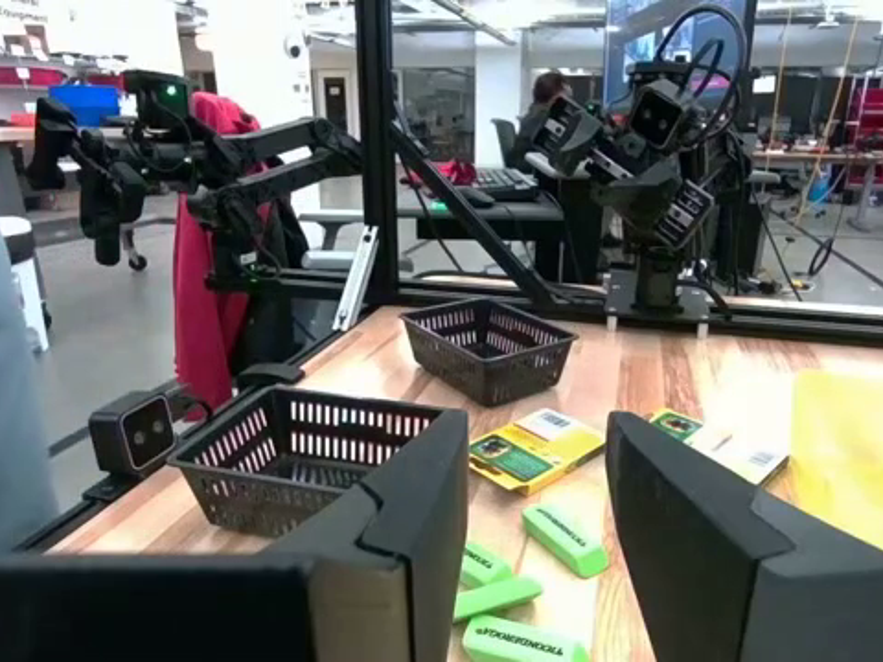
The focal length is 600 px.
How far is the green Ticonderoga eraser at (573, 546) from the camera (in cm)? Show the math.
Physical size ~ 5.8 cm
Opposite edges: (529, 508), (601, 570)
Size in pixels = sqrt((601 - 529)**2 + (570 - 508)**2) = 95 px
Distance from the camera = focal length * physical size / size in pixels = 600 * 5.8 / 95 = 36.6 cm
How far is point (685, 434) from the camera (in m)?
0.48
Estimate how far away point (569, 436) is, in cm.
46.7
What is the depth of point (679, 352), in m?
0.67
